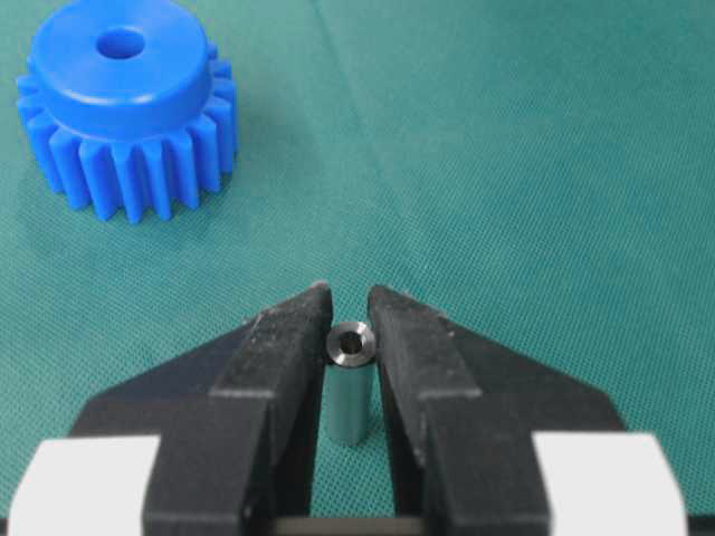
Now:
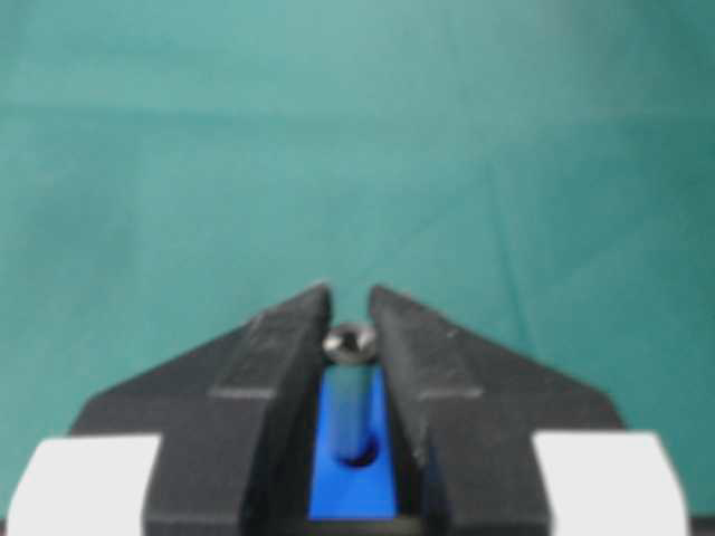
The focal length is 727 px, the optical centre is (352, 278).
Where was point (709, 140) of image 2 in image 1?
out of view
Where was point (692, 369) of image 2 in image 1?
[475, 38]
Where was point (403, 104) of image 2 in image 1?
out of view
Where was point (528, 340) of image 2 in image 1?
[322, 29]
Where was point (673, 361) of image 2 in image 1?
[457, 34]
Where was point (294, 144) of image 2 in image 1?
out of view
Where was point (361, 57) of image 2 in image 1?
out of view
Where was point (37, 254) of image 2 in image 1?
out of view
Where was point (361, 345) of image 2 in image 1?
moved
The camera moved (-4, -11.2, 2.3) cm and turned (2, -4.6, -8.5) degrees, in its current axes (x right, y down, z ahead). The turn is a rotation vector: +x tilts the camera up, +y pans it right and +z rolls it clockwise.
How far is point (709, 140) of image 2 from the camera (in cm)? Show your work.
Same point in image 1: out of view, so can't triangulate
Depth ≈ 35.0 cm
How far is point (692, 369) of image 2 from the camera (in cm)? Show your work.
Same point in image 1: (475, 38)
Lens distortion: small
With the camera's turn undone = (475, 38) rotated by (-2, 4.6, 8.5) degrees = (567, 87)
Parallax in y = 87 − 369 = -282 px
Pixels from centre = 87 − 278 = -191 px
Depth = (focal length × move down − pixels from centre × move ahead) ÷ parallax = (727 × (-11.2) − (-191) × 2.3) ÷ (-282) = (-8142.4 − (-439.3)) ÷ (-282) = -7703.1 ÷ (-282) = 27.3 cm
